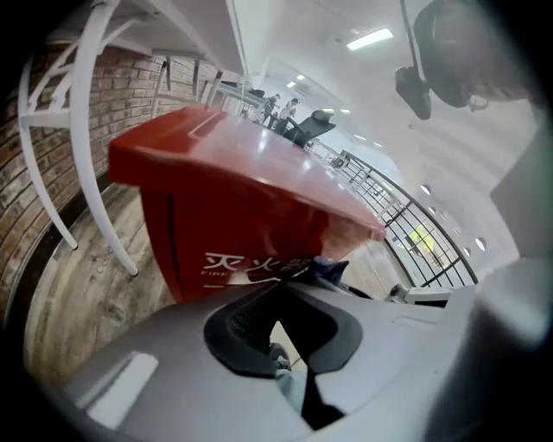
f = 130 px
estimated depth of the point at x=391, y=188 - 2517 millimeters.
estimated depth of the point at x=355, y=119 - 3244 millimeters.
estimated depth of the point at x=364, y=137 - 3601 millimeters.
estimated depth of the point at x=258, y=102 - 1307 millimeters.
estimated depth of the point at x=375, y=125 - 2978 millimeters.
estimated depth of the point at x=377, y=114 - 2634 millimeters.
